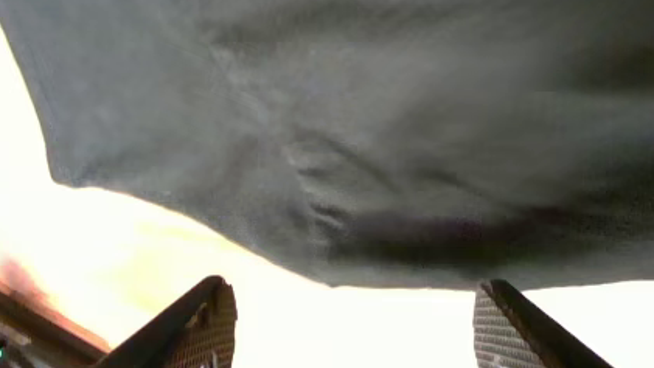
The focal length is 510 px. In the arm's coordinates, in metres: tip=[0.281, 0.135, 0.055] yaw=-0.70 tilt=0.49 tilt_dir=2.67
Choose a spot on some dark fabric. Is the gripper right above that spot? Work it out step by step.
Dark fabric: at (462, 62)
Going straight down, the gripper lands at: (458, 139)
Offset right in the picture: about -0.002 m
Offset up in the picture: about 0.024 m
Picture right, in the arm's axes = (cos(yaw), sin(yaw)) = (cos(-0.70), sin(-0.70)) = (0.765, -0.644)
Picture up, in the arm's axes = (-sin(yaw), cos(yaw)) = (0.644, 0.765)
Move = offset right * picture right + offset up * picture up = -0.002 * (0.765, -0.644) + 0.024 * (0.644, 0.765) = (0.014, 0.020) m
Goal = tip + move = (0.281, 0.135) + (0.014, 0.020) = (0.295, 0.155) m
Distance to move = sqrt(0.014^2 + 0.020^2) = 0.024 m
Lined up (within 0.02 m)? 0.024 >= 0.02, so no
